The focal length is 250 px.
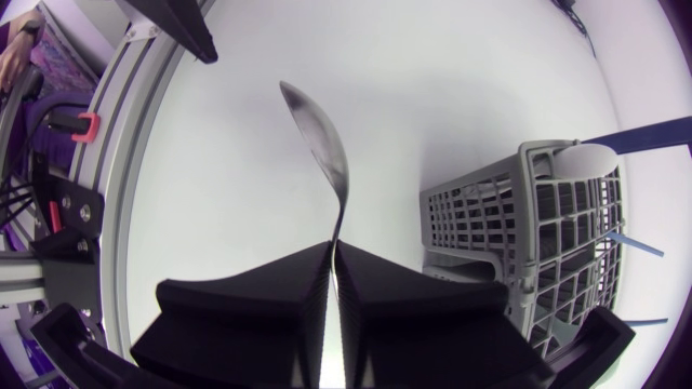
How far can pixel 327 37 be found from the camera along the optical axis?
0.22 metres

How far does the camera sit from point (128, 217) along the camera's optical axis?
16.4 centimetres

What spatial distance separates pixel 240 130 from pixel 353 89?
0.10m

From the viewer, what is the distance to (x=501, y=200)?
0.319 ft

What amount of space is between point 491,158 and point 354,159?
0.463 feet

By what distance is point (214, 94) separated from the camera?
196mm

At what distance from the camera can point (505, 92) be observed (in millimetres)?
230

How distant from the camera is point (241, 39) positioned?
0.21 m

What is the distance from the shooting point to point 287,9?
220 mm

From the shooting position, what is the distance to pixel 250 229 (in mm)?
180

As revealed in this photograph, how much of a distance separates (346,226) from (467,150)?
13.5 cm

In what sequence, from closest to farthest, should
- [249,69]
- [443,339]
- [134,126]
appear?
[443,339]
[134,126]
[249,69]

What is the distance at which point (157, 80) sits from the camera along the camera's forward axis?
17.3 cm

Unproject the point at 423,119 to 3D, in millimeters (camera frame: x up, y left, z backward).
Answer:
(57, -79, -210)

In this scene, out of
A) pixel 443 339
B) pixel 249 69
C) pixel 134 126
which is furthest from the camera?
pixel 249 69

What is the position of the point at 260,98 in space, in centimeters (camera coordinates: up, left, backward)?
(7.3, 6.6, -19.9)

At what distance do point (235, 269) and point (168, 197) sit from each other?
86 millimetres

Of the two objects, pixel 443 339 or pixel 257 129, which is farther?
pixel 257 129

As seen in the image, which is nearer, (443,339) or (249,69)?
(443,339)

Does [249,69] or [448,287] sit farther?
[249,69]

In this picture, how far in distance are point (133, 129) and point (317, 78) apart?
0.17 m

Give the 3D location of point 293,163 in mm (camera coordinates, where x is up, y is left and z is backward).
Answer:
(14, 34, -192)

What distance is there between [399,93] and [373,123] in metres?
0.04
